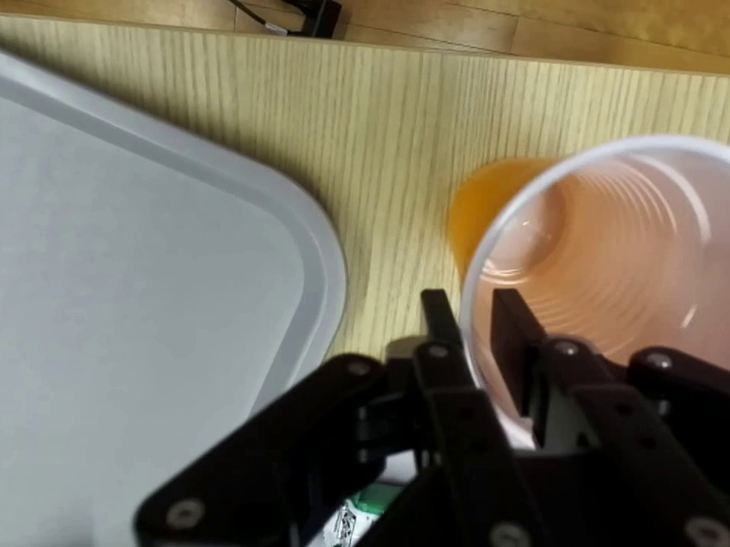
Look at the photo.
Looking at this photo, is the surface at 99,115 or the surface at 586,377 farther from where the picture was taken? The surface at 99,115.
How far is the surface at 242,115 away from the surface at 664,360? Roughly 18.9 cm.
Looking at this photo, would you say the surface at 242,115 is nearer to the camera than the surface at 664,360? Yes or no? No.
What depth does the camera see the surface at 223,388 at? Roughly 27.6 cm.
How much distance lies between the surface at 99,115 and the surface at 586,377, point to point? Roughly 20.3 cm.
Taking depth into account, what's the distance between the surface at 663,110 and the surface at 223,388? Roughly 24.2 cm.
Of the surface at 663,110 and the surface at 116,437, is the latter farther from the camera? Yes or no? Yes.
